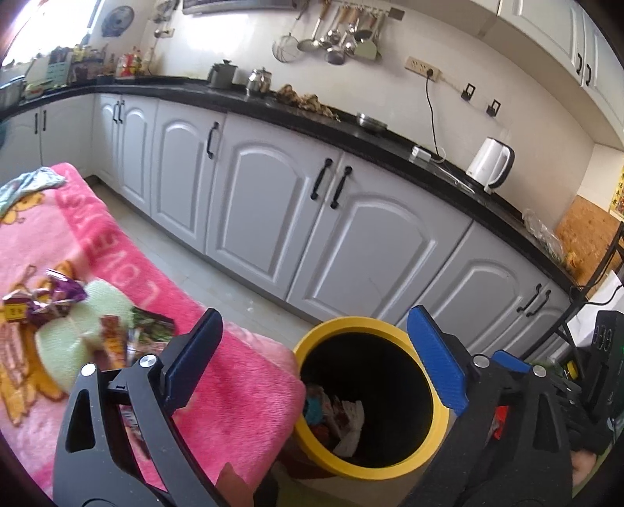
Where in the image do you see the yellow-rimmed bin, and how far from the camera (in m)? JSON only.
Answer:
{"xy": [371, 397], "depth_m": 0.435}

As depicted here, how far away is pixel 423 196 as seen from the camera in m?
0.562

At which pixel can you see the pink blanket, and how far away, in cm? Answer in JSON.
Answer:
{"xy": [233, 390], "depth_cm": 19.1}

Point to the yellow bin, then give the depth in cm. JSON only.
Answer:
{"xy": [312, 448], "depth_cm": 20.0}

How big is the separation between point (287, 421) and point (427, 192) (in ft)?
1.890

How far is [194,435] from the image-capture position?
0.461 feet

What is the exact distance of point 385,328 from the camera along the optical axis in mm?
393

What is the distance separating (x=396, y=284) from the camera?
708 mm

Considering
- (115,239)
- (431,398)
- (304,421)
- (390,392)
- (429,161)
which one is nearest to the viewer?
(304,421)

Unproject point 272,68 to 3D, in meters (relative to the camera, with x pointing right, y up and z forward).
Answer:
(-0.213, 0.959, 1.005)

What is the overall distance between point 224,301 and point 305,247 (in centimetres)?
44.6

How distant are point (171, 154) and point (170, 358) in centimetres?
97.5

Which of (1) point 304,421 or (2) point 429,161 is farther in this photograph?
(2) point 429,161

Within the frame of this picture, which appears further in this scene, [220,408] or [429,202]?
[429,202]

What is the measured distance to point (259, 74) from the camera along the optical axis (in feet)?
2.721

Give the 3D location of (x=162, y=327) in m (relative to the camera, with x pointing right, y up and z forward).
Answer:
(-0.152, -0.080, 0.200)

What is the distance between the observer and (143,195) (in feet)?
3.191

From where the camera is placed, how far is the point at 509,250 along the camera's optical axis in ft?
1.705

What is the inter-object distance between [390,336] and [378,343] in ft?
0.083

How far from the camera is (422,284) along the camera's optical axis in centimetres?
67.5
